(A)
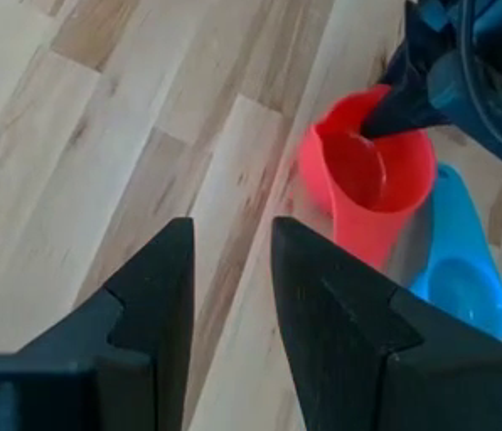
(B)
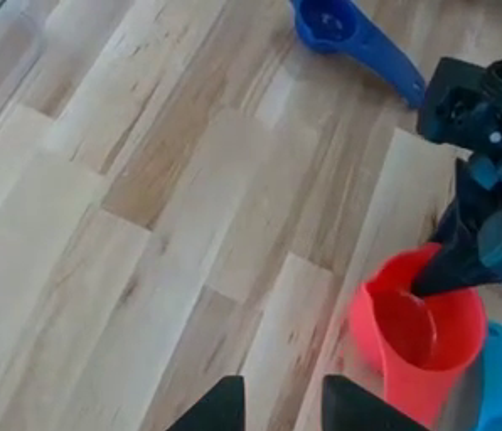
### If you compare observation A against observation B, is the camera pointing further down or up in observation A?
down

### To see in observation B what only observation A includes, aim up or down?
down

